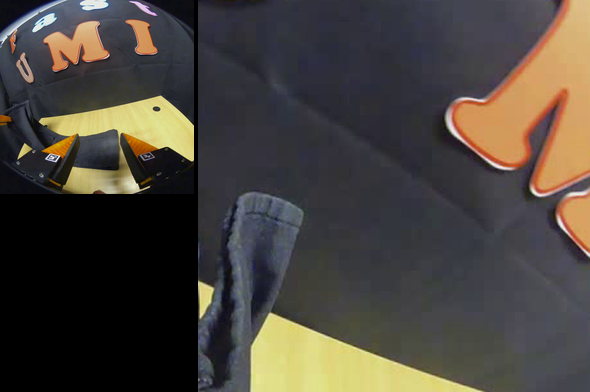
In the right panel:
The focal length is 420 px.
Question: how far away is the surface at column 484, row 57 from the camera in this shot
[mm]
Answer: around 448 mm

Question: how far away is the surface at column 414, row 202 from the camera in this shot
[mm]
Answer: around 534 mm

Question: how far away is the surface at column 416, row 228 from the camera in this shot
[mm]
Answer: around 556 mm

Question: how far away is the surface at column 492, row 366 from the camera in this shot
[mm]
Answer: around 798 mm

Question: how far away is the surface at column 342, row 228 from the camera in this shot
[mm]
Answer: around 535 mm

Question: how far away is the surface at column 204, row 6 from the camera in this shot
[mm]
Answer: around 337 mm

